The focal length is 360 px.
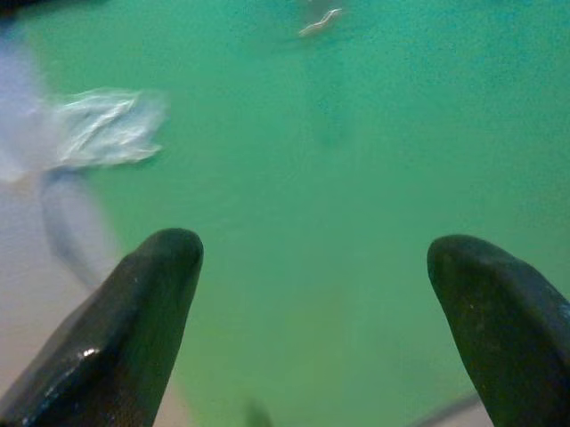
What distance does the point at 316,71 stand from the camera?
0.526ft

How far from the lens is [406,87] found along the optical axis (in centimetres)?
18.2

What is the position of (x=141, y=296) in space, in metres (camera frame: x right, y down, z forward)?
(-0.026, 0.015, 0.065)

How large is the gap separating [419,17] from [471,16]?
0.033m

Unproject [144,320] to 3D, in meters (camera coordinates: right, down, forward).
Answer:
(-0.026, 0.019, 0.064)

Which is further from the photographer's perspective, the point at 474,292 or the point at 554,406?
the point at 474,292

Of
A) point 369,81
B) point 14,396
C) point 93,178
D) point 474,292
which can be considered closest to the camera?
point 14,396

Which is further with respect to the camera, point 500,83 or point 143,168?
point 500,83

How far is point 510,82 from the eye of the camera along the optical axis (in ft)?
0.682

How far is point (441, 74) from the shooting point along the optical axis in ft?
0.616

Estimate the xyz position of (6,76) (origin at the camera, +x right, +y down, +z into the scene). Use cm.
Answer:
(-9.1, -4.4, 11.7)

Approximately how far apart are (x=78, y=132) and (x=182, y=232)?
7.3cm

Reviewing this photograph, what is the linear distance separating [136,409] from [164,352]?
0.012 metres

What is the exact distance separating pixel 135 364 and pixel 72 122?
0.337 ft

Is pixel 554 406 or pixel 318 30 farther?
pixel 318 30

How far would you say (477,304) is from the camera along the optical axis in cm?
7.6

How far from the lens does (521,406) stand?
6.5 centimetres

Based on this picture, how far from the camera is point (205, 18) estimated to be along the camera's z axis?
0.133m

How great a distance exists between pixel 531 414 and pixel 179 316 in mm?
71

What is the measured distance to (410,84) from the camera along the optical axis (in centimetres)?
18.3

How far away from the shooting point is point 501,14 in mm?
189

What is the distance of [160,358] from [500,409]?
0.223 ft

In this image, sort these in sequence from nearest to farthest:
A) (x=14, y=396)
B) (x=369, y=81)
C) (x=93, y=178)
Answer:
(x=14, y=396) → (x=93, y=178) → (x=369, y=81)
